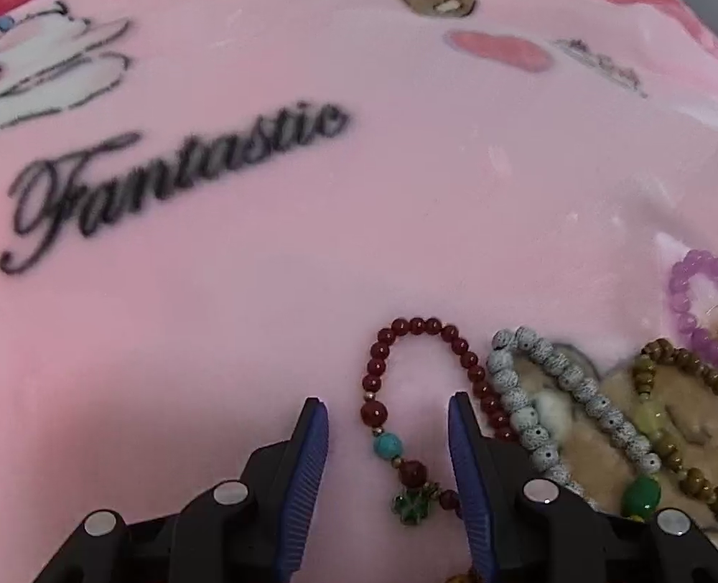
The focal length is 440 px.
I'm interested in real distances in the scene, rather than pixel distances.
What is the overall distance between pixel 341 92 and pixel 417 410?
15.8cm

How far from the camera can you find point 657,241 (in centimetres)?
17.8

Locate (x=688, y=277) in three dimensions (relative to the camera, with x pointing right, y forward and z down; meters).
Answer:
(0.156, 0.168, -0.008)

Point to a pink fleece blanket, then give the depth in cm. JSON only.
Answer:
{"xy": [325, 253], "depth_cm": 15.3}

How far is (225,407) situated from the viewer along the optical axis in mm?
119

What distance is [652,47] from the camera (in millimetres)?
345

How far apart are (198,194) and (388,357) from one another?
95mm

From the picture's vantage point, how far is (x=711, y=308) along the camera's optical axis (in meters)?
0.160

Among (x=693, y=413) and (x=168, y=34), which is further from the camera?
(x=168, y=34)

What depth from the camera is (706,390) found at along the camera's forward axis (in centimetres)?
13.5

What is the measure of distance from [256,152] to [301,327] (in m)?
0.083

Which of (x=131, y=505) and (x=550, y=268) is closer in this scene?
(x=131, y=505)

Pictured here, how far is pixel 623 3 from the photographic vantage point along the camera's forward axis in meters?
0.377

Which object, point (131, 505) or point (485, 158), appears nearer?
point (131, 505)

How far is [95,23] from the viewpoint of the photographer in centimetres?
23.5

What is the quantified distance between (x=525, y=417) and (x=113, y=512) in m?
0.111

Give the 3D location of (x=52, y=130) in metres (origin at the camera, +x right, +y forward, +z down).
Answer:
(-0.150, 0.166, -0.079)

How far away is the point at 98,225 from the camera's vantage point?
0.483 feet
